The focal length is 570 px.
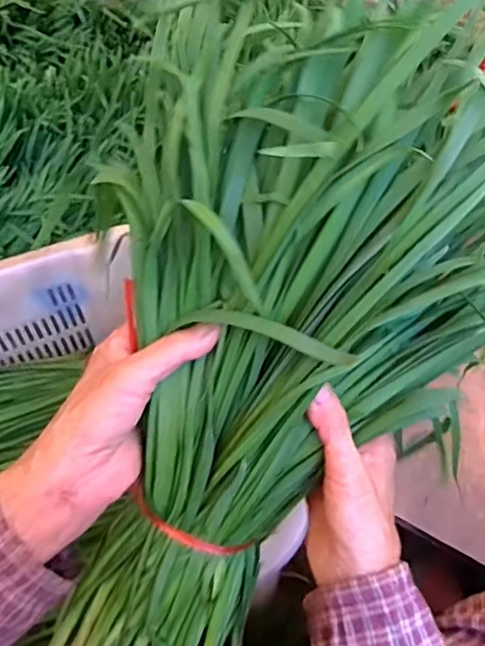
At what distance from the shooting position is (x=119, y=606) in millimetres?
382

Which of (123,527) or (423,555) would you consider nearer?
(123,527)

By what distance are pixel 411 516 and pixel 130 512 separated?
0.778ft

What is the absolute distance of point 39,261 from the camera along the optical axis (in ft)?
2.509

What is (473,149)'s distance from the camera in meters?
0.303

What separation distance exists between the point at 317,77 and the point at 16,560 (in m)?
0.298

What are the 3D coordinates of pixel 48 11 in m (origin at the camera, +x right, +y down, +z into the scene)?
(-0.369, -0.610, 1.107)

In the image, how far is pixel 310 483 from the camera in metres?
0.374

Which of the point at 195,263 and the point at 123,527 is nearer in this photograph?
the point at 195,263

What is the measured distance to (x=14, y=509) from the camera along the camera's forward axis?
326mm

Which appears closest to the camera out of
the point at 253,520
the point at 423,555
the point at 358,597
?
the point at 358,597

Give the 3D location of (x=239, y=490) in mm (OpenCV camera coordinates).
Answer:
(2, 97, 359)

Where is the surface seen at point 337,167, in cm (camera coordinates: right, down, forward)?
(5.2, -8.6, 29.7)

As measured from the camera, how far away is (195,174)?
1.070 ft

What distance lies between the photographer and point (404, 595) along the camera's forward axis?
32.4 cm

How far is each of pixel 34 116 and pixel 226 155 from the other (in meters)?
0.641

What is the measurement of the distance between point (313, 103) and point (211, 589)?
0.296 metres

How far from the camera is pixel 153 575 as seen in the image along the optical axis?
373mm

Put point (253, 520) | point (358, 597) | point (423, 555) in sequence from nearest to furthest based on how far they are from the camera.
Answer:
point (358, 597), point (253, 520), point (423, 555)

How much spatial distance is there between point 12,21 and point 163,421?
3.259 feet

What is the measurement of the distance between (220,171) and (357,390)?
159 mm

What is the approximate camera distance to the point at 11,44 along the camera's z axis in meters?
1.065
